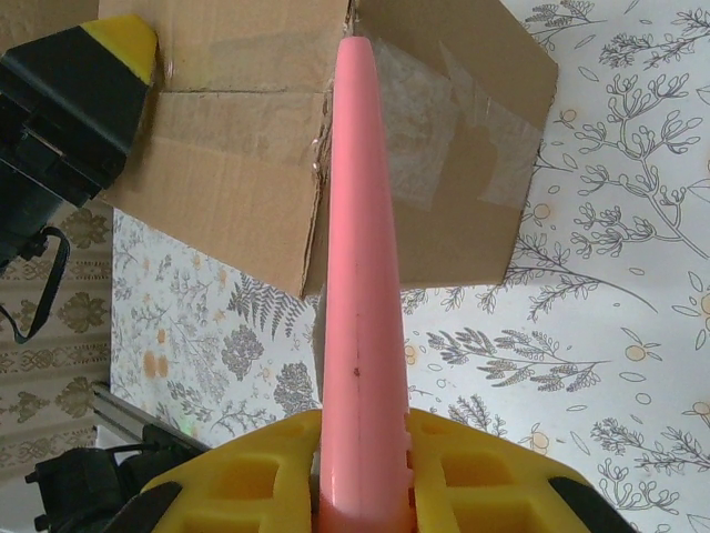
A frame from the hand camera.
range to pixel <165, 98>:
20.9 cm.
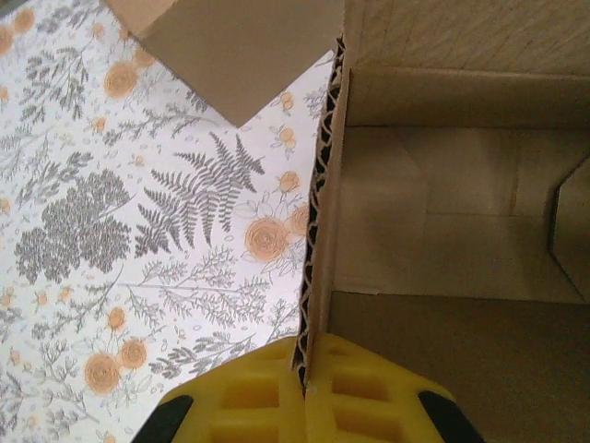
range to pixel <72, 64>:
40.2 cm.
